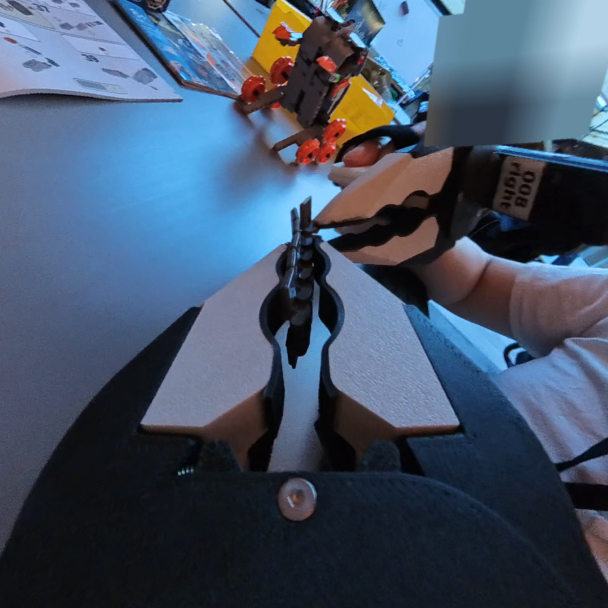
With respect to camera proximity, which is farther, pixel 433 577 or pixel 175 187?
pixel 175 187

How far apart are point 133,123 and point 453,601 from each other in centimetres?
31.0

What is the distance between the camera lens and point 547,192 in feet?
0.646

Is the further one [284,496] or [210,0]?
[210,0]

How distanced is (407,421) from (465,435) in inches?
0.43

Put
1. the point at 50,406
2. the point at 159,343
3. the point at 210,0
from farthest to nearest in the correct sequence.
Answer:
the point at 210,0, the point at 50,406, the point at 159,343

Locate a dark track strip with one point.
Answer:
[299,288]

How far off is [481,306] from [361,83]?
0.580m

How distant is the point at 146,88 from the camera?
0.277 meters

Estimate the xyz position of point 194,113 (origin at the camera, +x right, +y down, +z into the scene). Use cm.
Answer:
(-11.3, -19.9, 31.5)

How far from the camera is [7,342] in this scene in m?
0.127

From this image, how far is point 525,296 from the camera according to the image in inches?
15.06

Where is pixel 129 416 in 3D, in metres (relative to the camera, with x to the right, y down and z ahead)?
(-0.036, 0.022, 0.069)

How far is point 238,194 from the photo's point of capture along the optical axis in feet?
0.949

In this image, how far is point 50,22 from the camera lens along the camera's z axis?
0.775 feet

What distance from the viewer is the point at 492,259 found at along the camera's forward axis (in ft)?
1.443

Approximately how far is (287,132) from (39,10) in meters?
0.303

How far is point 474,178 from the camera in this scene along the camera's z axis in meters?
0.208
